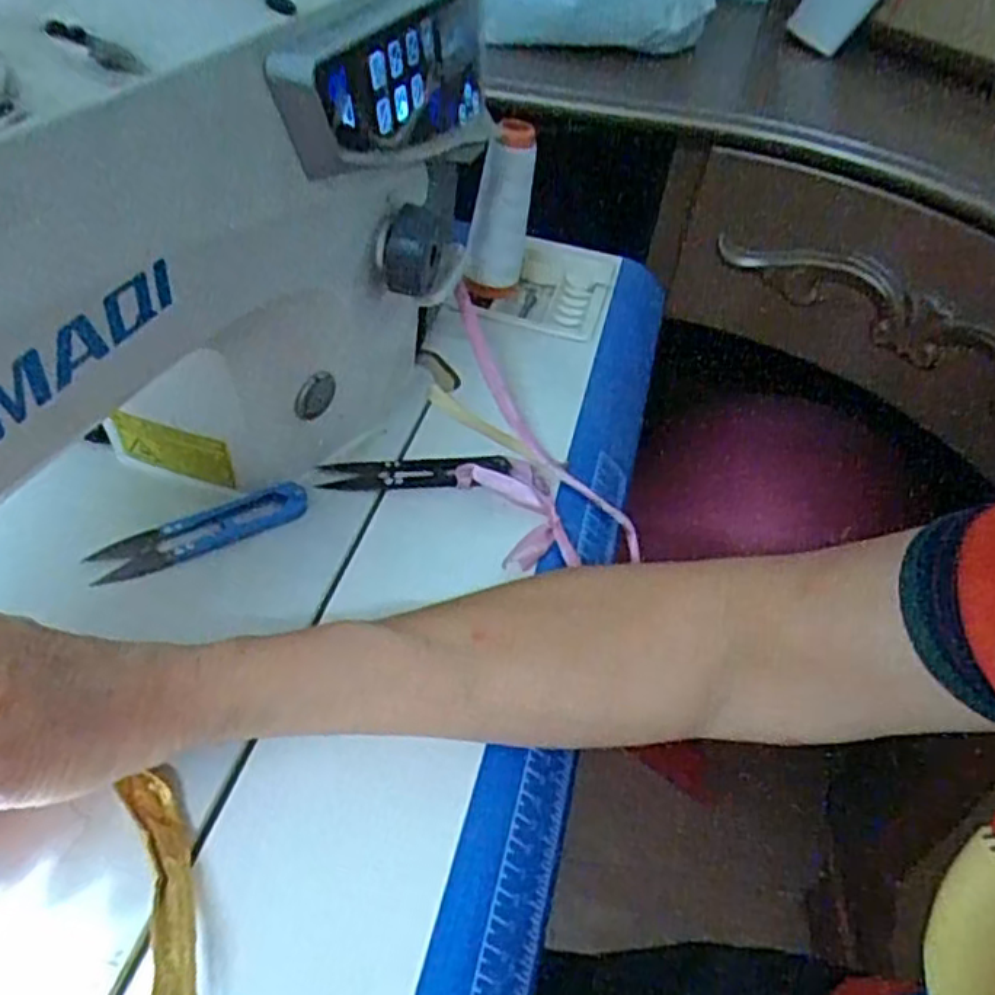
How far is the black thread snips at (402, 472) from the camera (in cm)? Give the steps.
Edge pixels: (317, 480), (512, 472)
Physical span ~ 10.5 cm
Apparent span = sqrt((512 - 317)**2 + (480 - 472)**2) = 195 px
Focal length ~ 840 px
Depth = focal length * physical span / apparent span = 840 * 10.5 / 195 = 45.2 cm
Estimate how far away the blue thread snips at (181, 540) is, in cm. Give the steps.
Edge pixels: (93, 582), (307, 504)
Physical span ~ 10.9 cm
Apparent span = sqrt((307 - 93)**2 + (582 - 504)**2) = 228 px
Depth = focal length * physical span / apparent span = 840 * 10.9 / 228 = 40.2 cm
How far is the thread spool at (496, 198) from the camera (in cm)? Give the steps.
Edge pixels: (512, 118), (489, 300)
Physical span ~ 12.2 cm
Apparent span = sqrt((512 - 489)**2 + (300 - 118)**2) = 183 px
Depth = focal length * physical span / apparent span = 840 * 12.2 / 183 = 56.0 cm
